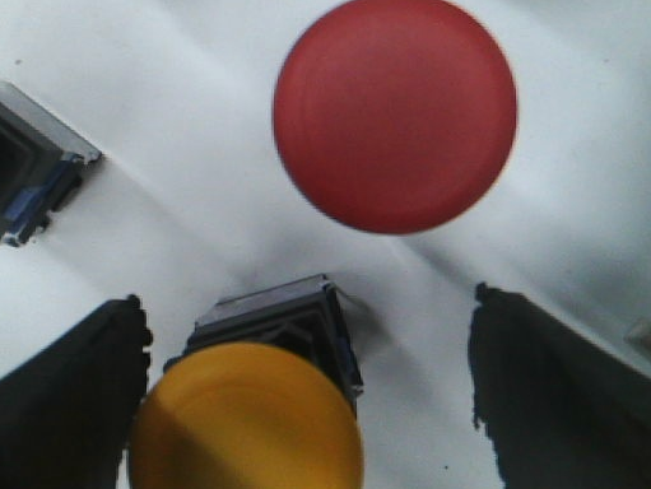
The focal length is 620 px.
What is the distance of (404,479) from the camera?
0.180 meters

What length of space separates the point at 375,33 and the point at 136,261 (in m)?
0.107

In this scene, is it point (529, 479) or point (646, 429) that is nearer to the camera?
point (646, 429)

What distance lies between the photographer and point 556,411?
9.3 centimetres

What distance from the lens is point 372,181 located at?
9.6 cm

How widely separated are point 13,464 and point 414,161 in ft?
0.219

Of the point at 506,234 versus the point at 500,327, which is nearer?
the point at 500,327

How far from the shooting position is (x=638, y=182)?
0.170 meters

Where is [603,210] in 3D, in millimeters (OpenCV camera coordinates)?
(74, -9, 171)

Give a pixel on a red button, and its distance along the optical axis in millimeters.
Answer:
(395,110), 95 millimeters

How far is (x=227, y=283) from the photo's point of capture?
17.4 centimetres

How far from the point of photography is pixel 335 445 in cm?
10.2

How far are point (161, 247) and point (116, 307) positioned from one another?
0.060 m

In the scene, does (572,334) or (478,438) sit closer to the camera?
(572,334)

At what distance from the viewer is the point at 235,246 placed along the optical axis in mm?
173

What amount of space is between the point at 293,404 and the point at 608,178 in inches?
4.49

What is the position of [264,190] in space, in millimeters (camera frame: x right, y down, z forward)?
(-17, -15, 171)

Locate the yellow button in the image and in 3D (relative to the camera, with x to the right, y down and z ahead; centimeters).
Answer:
(245, 436), at (-1.3, 3.0, 10.2)

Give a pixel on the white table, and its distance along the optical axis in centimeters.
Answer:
(612,107), 16.8 centimeters

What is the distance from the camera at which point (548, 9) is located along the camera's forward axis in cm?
16.5
